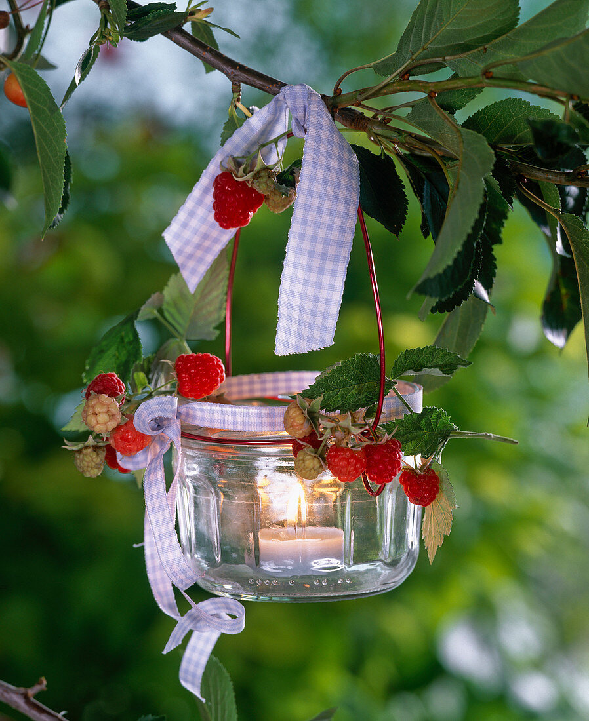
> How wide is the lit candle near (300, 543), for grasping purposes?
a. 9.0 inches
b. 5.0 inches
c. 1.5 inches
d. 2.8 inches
c
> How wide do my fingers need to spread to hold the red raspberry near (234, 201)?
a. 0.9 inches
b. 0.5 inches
a
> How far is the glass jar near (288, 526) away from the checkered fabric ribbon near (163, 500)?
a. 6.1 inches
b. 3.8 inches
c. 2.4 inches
c
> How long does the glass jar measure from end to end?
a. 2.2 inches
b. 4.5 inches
b
